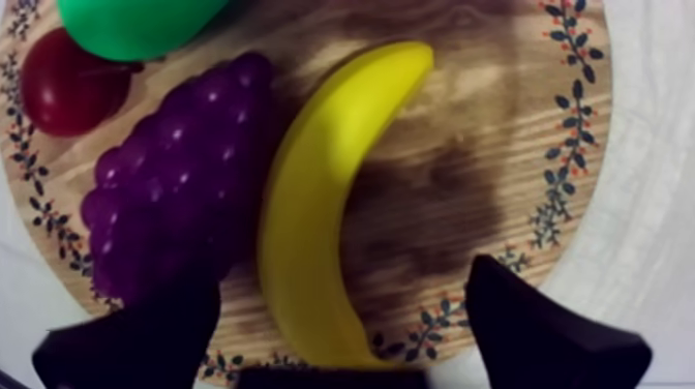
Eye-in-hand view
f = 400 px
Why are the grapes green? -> The grapes aren't green; they're purple.
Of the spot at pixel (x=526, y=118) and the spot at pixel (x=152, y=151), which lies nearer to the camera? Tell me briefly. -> Closer: the spot at pixel (x=152, y=151)
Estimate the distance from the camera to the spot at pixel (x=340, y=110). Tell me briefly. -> Looks like 0.133 m.
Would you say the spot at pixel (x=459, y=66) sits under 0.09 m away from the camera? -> No
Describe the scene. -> Several toy-like fruits, including a yellow banana, a bunch of purple grapes and a small round red one, sit on a round wood-grain surface with a leafy vine border. A bright green object is partly cut off at the top, and dark gripper fingers show at the bottom. The surface beneath is whitish.
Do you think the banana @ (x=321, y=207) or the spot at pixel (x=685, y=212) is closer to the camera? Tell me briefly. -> Going with the banana @ (x=321, y=207).
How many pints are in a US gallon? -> There are 8 US pints in a US gallon.
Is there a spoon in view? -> No, there's no spoon in view.
